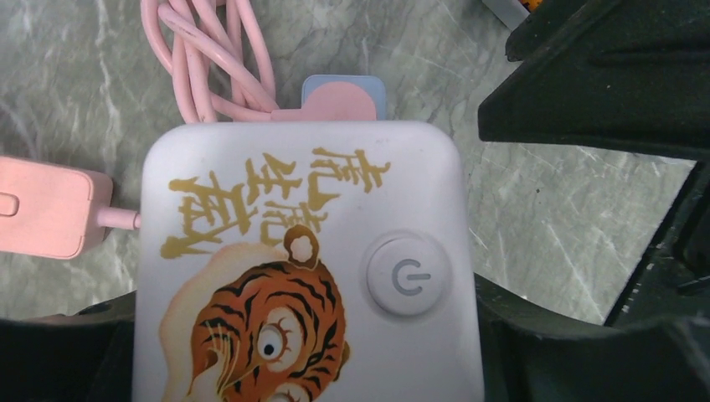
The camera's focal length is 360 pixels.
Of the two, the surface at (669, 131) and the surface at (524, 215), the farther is the surface at (524, 215).
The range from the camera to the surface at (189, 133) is 5.9 cm.
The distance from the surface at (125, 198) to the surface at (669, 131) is 23.6 cm.
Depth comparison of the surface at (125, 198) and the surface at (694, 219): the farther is the surface at (694, 219).
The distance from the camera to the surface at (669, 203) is 27.9 cm.
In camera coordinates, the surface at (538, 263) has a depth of 25.9 cm.
